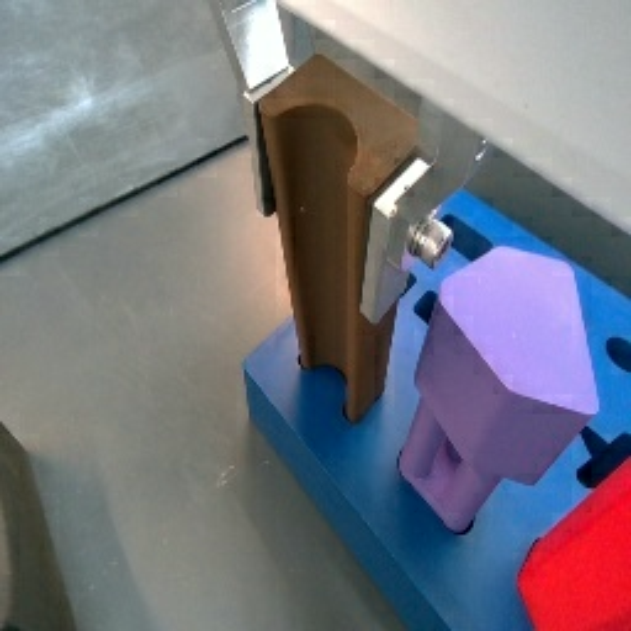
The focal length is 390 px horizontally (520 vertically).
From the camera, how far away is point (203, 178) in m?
0.427

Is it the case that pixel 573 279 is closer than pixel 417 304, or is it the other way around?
pixel 573 279

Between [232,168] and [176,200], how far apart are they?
7.1cm

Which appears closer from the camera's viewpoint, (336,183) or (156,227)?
(336,183)

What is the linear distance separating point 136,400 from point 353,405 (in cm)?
17.3

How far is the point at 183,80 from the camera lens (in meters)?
0.433

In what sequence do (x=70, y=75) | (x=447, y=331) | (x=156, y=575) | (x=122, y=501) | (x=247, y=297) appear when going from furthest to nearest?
(x=70, y=75) > (x=247, y=297) > (x=122, y=501) > (x=156, y=575) > (x=447, y=331)

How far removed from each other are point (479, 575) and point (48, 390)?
0.304 meters

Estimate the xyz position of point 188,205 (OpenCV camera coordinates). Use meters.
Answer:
(-0.126, -0.086, 0.404)

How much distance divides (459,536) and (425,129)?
158mm

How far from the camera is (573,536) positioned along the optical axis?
0.483 ft

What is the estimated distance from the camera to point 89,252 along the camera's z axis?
0.365 metres

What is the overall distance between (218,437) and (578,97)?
25.5cm

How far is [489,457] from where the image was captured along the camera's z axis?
14.1 centimetres

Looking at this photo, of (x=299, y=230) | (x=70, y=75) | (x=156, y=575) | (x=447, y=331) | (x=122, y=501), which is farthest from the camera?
(x=70, y=75)

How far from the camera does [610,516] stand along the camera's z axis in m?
0.129

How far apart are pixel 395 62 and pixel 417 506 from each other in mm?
171

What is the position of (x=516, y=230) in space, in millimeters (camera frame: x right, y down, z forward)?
(172, -53, 315)

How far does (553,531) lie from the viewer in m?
0.164

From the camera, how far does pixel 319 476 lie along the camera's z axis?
0.727ft

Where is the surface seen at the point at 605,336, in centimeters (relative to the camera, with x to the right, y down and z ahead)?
(20.3, 1.1, 26.1)

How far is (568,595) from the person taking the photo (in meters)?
0.150

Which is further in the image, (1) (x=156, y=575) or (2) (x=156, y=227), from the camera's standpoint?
(2) (x=156, y=227)
